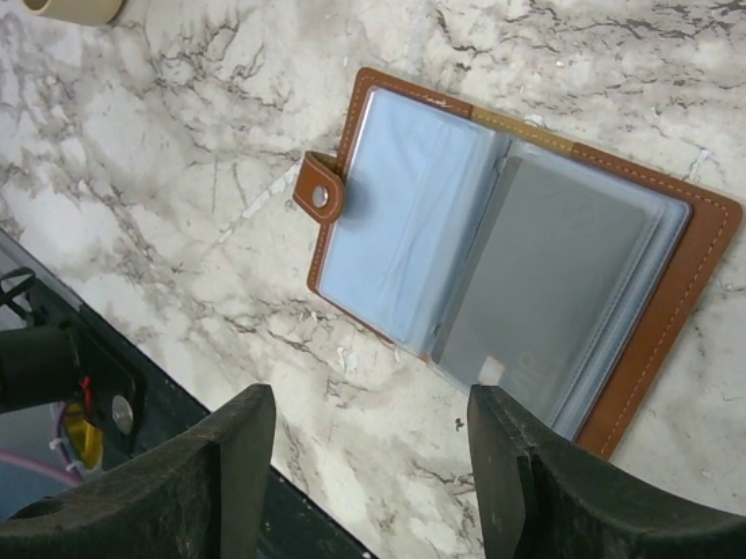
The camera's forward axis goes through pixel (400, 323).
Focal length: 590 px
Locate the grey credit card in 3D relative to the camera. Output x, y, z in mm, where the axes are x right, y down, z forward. [55, -30, 196]
